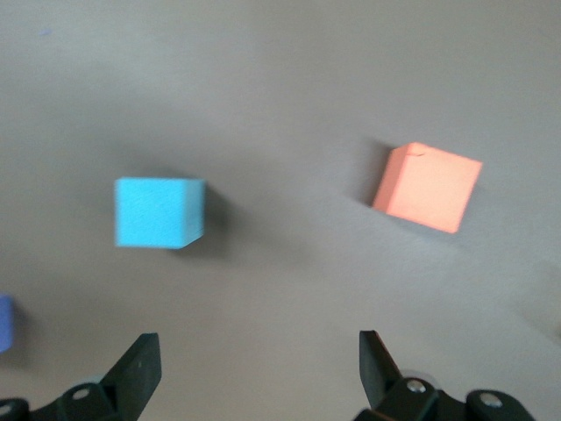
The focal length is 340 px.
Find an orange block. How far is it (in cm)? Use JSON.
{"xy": [427, 184], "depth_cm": 27.8}
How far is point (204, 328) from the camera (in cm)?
35.9
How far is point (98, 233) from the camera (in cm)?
35.7
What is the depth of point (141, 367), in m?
0.129
